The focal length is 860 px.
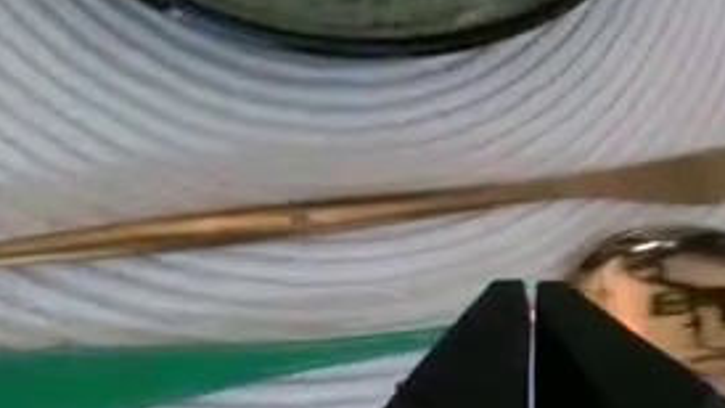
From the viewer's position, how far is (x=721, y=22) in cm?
24.5

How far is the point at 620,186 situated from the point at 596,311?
152 mm

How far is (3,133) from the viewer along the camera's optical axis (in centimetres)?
19.3

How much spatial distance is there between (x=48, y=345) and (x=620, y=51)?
0.16 m

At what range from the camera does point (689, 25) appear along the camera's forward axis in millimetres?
242

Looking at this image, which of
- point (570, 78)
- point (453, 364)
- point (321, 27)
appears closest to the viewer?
point (453, 364)

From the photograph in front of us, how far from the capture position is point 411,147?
0.22 m

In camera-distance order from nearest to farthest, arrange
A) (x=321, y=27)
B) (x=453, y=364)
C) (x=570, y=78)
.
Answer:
(x=453, y=364) → (x=321, y=27) → (x=570, y=78)

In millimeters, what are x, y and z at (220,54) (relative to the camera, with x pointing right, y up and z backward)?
(-32, 35, -206)

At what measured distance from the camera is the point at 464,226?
22.0 centimetres

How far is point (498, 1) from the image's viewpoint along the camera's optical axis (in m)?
0.20

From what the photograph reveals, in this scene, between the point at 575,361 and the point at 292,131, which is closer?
the point at 575,361

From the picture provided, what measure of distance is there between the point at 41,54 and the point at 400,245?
0.09 meters

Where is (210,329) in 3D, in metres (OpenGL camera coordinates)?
(-0.034, -0.028, -0.202)

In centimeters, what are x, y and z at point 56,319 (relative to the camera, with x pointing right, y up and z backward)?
(-6.5, -2.5, -19.4)

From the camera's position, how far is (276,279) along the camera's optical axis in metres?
0.21

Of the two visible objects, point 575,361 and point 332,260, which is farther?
point 332,260

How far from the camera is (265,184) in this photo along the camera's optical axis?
0.21 metres

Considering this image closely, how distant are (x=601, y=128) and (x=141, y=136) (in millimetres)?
120

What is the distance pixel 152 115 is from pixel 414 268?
0.236 ft

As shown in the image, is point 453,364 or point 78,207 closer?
point 453,364

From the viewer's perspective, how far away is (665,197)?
0.773ft
